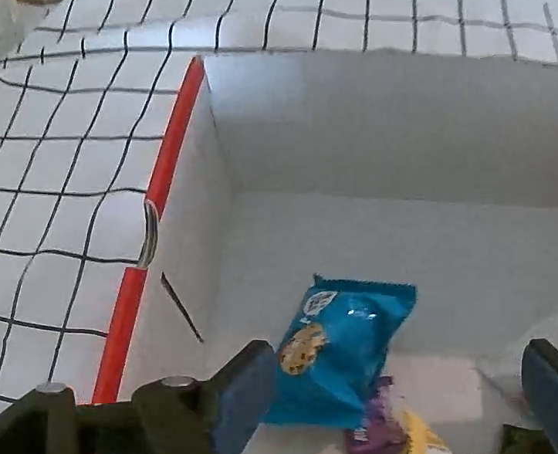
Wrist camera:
What's the range from the camera to the spot at (183, 436)? I need it in meters. Return JSON.
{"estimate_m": 0.083}

Tell me how much more distant the spot at (257, 34) is than the spot at (263, 133). I need it in meters. Return JSON.
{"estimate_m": 0.115}

how far is the spot at (197, 347) from the spot at (263, 133) in real life
I need it in meters. Return JSON.
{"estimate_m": 0.114}

Please report the distance between the lens and the spot at (197, 347). I need it in meters. Return JSON.
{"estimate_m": 0.280}

